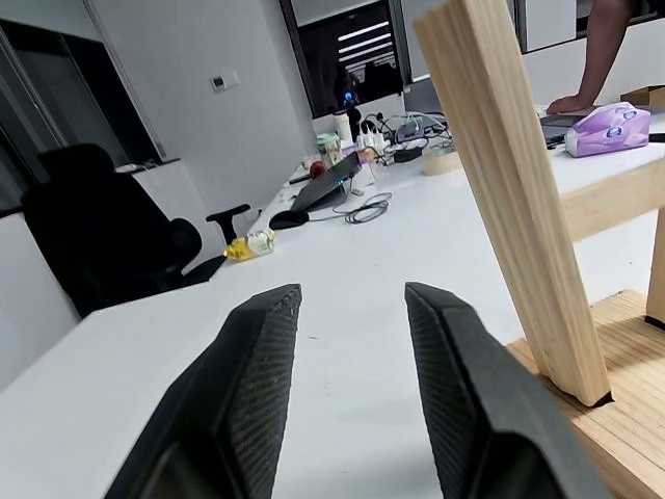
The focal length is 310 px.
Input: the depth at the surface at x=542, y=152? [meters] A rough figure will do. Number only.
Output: 0.12
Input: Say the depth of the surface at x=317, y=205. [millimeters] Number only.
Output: 855
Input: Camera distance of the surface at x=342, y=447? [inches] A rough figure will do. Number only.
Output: 9
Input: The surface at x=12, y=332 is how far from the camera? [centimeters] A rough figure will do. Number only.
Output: 98
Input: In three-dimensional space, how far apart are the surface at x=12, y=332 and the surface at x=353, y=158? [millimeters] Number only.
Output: 1192
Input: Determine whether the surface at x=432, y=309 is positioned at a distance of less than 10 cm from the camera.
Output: yes
